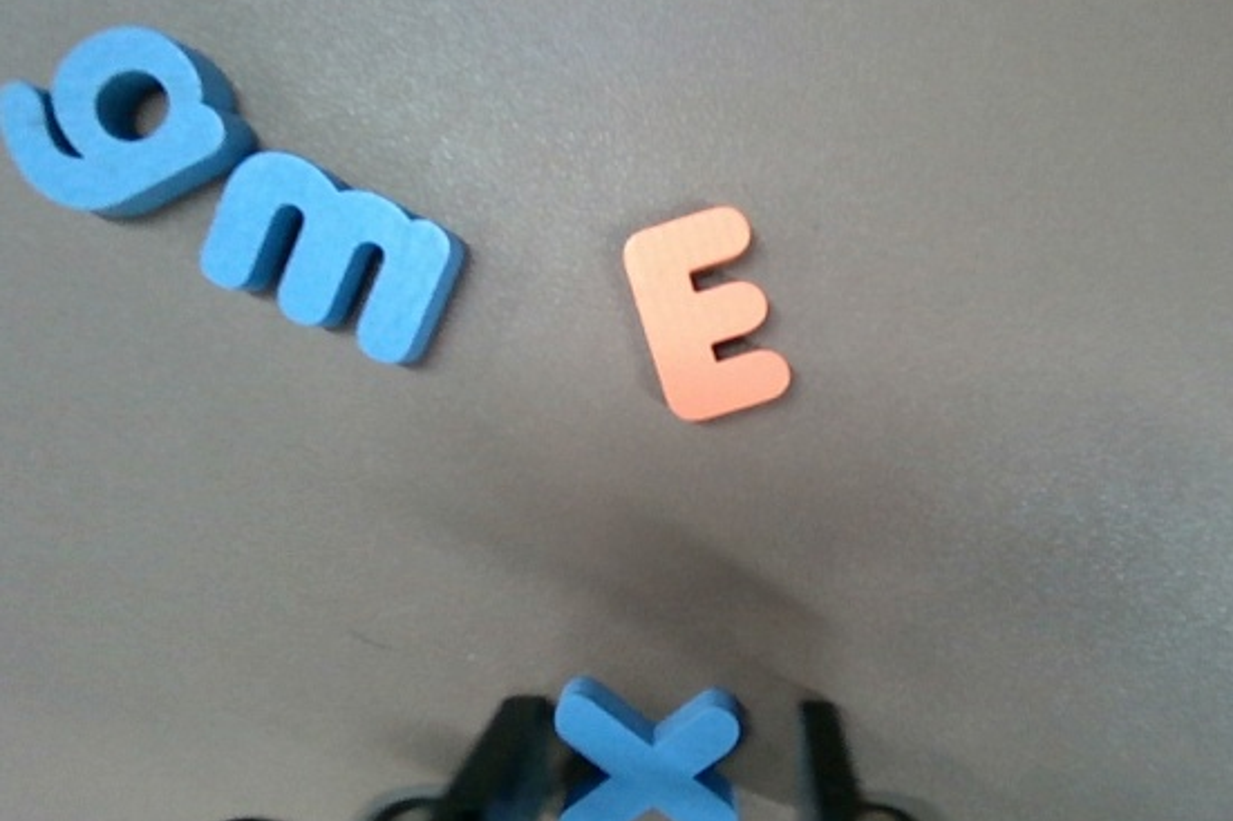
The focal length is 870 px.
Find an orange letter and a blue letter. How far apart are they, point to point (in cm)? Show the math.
Orange letter: pixel (688, 321), depth ≈ 13.8 cm
Blue letter: pixel (285, 220), depth ≈ 13.9 cm
Offset across the image ≈ 6.7 cm
Depth offset = 13.9 - 13.8 = 0.1 cm
Distance = √(offset across the image² + depth offset²) = √(6.7² + 0.1²) = 6.7 cm
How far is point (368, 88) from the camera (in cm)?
14.1
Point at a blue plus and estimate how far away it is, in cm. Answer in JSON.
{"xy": [659, 768], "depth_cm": 14.8}
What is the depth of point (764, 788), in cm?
15.6
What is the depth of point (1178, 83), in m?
0.141
